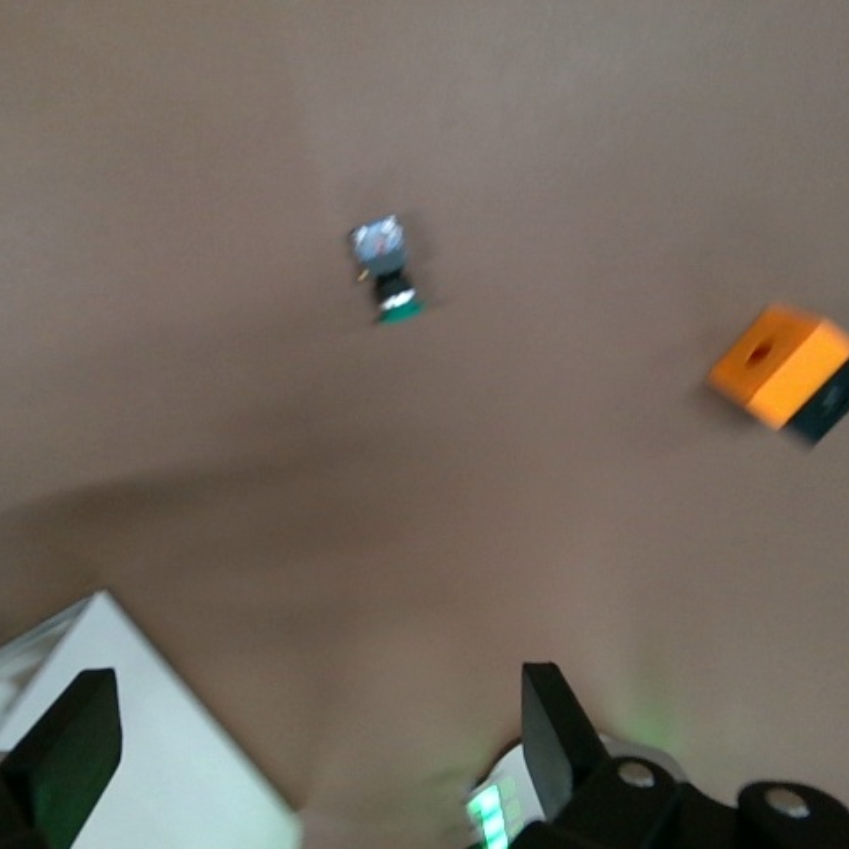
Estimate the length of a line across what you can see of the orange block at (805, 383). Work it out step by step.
Physical size ~ 9.7 cm
Endpoints: (746, 329), (841, 417)
Apparent size = sqrt((841 - 746)**2 + (417 - 329)**2) = 129 px
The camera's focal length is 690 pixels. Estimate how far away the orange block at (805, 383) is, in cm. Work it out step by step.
Depth = focal length * physical size / apparent size = 690 * 9.7 / 129 = 51.9 cm
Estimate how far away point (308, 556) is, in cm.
65.8
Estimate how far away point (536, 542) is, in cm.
63.8
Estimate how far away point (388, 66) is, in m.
0.51
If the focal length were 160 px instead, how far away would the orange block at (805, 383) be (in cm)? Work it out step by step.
Depth = focal length * physical size / apparent size = 160 * 9.7 / 129 = 12.0 cm
